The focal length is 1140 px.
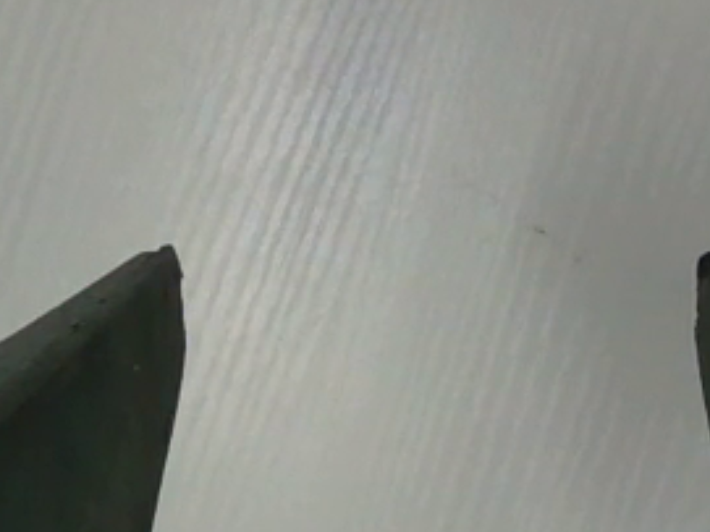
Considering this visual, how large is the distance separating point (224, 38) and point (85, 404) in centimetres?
13.8

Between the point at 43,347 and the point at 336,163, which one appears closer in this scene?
the point at 43,347

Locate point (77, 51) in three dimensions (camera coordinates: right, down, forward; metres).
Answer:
(-0.060, -0.047, 0.249)

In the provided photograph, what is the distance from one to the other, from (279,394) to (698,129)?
0.337ft

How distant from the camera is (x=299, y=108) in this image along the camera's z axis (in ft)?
0.767

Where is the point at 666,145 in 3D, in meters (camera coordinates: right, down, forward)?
(0.060, -0.023, 0.211)

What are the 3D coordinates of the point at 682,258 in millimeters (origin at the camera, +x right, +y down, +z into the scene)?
(63, -2, 213)

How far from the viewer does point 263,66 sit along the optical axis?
0.235 meters

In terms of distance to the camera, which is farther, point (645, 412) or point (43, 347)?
point (645, 412)

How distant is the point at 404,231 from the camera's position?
9.08 inches

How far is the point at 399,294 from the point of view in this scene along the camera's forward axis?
0.233m

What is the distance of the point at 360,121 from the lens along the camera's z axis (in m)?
0.230

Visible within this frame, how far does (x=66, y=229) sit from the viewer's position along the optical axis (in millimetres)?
256

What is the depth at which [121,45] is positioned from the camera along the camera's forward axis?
0.245m

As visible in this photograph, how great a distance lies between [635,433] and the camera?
0.222m

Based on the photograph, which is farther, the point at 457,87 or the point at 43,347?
the point at 457,87

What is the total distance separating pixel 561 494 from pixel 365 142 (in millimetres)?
80

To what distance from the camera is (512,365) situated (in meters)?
0.228

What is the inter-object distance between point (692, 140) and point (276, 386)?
100mm

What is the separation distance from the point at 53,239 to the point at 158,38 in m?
0.051
